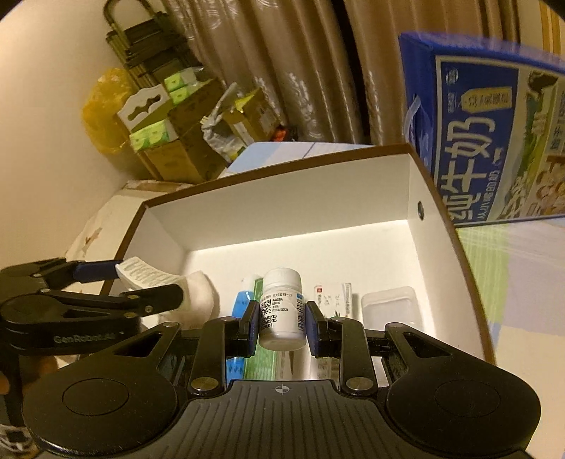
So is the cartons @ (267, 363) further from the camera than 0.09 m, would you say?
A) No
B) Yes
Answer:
B) Yes
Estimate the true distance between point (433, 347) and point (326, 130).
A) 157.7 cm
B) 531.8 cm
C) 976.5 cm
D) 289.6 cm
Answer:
A) 157.7 cm
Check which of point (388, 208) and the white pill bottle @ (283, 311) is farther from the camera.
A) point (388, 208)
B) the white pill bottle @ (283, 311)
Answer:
A) point (388, 208)
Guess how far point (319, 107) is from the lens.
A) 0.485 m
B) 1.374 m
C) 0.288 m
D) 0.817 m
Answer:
B) 1.374 m
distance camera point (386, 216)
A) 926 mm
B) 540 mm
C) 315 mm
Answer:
C) 315 mm
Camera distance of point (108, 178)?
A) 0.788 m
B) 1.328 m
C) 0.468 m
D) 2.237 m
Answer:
B) 1.328 m
